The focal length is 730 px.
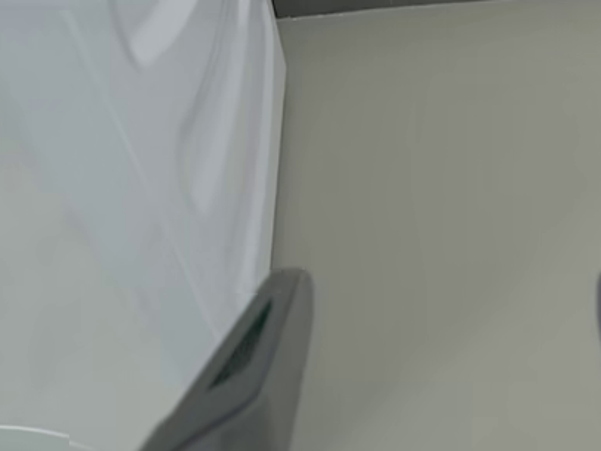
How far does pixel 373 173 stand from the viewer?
2.255 feet

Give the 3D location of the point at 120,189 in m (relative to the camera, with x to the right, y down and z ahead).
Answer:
(-0.071, -0.015, 0.316)

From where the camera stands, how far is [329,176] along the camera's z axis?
27.41 inches

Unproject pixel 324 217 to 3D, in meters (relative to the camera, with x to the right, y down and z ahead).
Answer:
(0.024, -0.008, 0.661)

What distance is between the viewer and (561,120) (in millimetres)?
685

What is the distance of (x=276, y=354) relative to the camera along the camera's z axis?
0.096m

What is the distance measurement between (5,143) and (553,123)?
0.550 metres

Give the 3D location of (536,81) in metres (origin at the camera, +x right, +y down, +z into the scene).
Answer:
(0.246, -0.152, 0.733)

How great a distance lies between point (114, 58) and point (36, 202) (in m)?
0.078

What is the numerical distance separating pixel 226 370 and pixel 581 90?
27.59 inches

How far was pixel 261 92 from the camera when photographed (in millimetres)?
673

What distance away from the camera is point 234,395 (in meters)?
0.089

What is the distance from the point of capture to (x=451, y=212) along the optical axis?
2.073 feet

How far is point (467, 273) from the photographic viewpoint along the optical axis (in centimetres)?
58.4

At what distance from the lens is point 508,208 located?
62.3cm
